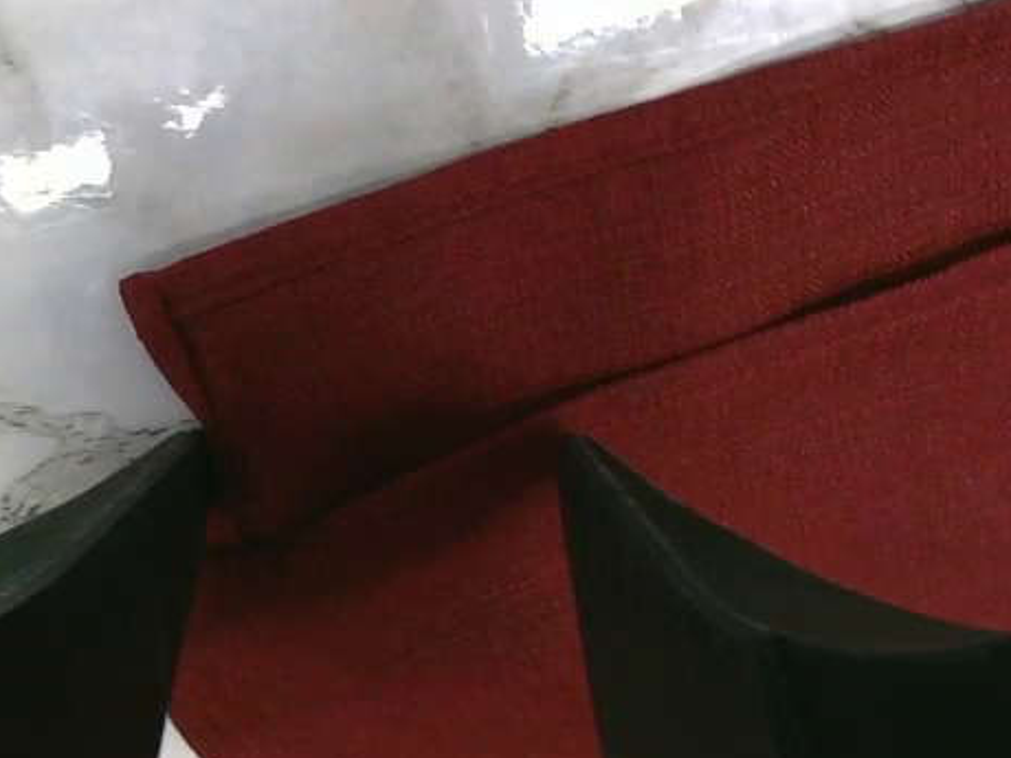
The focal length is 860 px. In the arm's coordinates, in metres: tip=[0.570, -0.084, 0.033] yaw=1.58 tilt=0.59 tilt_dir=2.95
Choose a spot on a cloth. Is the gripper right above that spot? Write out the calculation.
Cloth: at (816, 286)
Going straight down, the gripper lands at: (385, 443)
Offset right in the image: about 0.079 m
Offset up in the image: about 0.025 m
Image right, in the arm's axes = (cos(yaw), sin(yaw)) = (cos(1.58), sin(1.58)) = (-0.009, 1.000)
Image up, in the arm's axes = (-sin(yaw), cos(yaw)) = (-1.000, -0.009)
Move = offset right * image right + offset up * image up = 0.079 * (-0.009, 1.000) + 0.025 * (-1.000, -0.009) = (-0.026, 0.079) m
Goal = tip + move = (0.570, -0.084) + (-0.026, 0.079) = (0.544, -0.005) m
Length of the move = sqrt((-0.026)^2 + 0.079^2) = 0.083 m
Lined up (within 0.02 m)? 0.083 >= 0.02, so no
